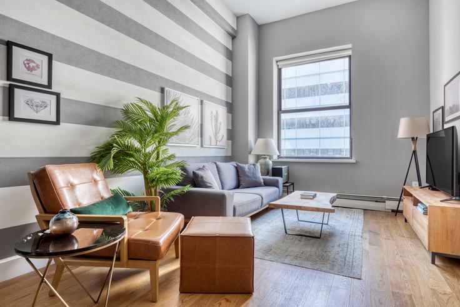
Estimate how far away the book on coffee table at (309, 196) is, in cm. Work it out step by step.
Endpoints: (300, 194), (316, 196)
Real size ≈ 20.2 cm
Size in pixels = √((316 - 300)² + (196 - 194)²) = 16 px
Focal length ≈ 260 px
Distance = focal length × real size / size in pixels = 260 × 20.2 / 16 = 328.2 cm
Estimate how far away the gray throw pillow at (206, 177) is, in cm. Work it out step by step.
Endpoints: (203, 165), (216, 189)
Real size ≈ 32.2 cm
Size in pixels = √((216 - 203)² + (189 - 165)²) = 27 px
Distance = focal length × real size / size in pixels = 260 × 32.2 / 27 = 310.1 cm
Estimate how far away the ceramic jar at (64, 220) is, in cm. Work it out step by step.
Endpoints: (49, 223), (78, 223)
Real size ≈ 15.0 cm
Size in pixels = 78 - 49 = 29 px
Distance = focal length × real size / size in pixels = 260 × 15.0 / 29 = 134.5 cm
